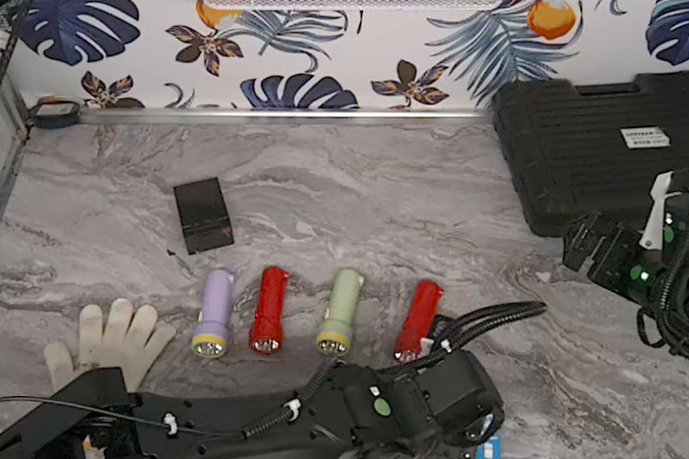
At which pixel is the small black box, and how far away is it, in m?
(201, 206), 1.074 m
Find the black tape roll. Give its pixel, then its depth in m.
(49, 112), 1.232 m
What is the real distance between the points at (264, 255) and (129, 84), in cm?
41.3
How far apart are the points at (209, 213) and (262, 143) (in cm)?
19.8
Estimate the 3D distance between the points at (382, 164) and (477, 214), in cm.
17.6
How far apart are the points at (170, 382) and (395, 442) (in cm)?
45.5
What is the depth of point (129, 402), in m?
0.472
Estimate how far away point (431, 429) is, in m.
0.614
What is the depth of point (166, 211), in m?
1.121
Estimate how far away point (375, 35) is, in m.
1.162
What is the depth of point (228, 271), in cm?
102.7
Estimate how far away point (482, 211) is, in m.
1.129
